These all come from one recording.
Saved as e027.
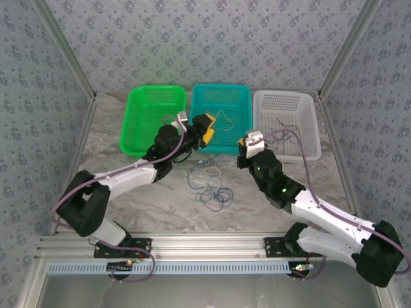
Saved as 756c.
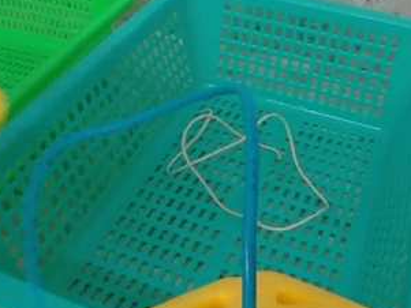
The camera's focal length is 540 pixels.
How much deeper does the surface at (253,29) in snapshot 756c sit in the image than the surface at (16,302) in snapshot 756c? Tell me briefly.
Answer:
Approximately 24.2 cm.
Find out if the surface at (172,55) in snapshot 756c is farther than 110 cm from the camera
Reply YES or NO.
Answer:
NO
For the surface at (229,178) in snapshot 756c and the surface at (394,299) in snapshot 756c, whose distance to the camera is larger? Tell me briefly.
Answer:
The surface at (229,178) in snapshot 756c.
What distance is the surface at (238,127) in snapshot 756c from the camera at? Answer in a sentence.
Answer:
The surface at (238,127) in snapshot 756c sits about 49.2 cm away.
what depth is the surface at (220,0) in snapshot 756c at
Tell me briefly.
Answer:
Looks like 49.0 cm.
